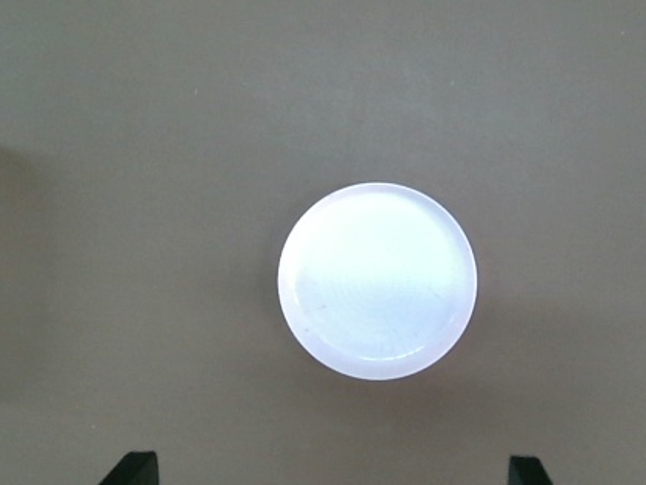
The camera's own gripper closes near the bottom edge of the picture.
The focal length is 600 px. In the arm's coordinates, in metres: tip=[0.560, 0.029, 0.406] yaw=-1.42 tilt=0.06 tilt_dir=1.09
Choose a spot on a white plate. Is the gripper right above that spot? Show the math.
White plate: at (376, 267)
Spot straight below the gripper: (384, 282)
Error right in the picture ≈ -0.008 m
Error up in the picture ≈ 0.015 m
Picture right, in the arm's axes = (cos(yaw), sin(yaw)) = (cos(-1.42), sin(-1.42)) = (0.150, -0.989)
Picture up, in the arm's axes = (-sin(yaw), cos(yaw)) = (0.989, 0.150)
Move = error right · picture right + error up · picture up = -0.008 · (0.150, -0.989) + 0.015 · (0.989, 0.150) = (0.014, 0.010) m
New position = tip + move = (0.560, 0.029) + (0.014, 0.010) = (0.574, 0.039) m
Length of the move = √(0.014² + 0.010²) = 0.017 m
Lined up (within 0.02 m)? 0.017 < 0.02, so yes
